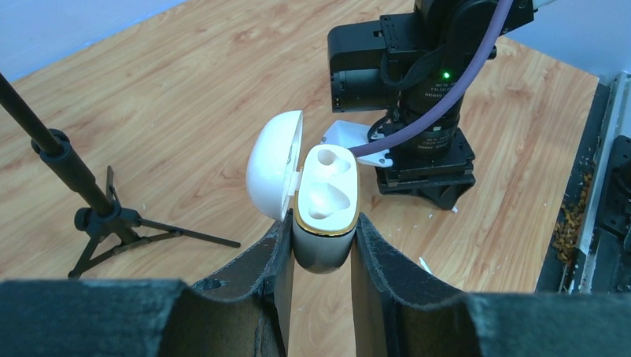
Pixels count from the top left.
How far off is point (389, 54) from whoever took this picture? Use a full sentence.
Answer: The depth of point (389, 54) is 9.8 inches.
What's the distance to point (321, 116) from the camera position? Use a full sentence.
Answer: Point (321, 116) appears at a camera distance of 19.5 inches.
15 inches: is point (409, 44) farther than that from the camera?
Answer: no
how far between point (591, 239) and point (321, 116)
Tell me briefly.
Answer: Straight-line distance, point (591, 239) to point (321, 116): 15.2 inches.
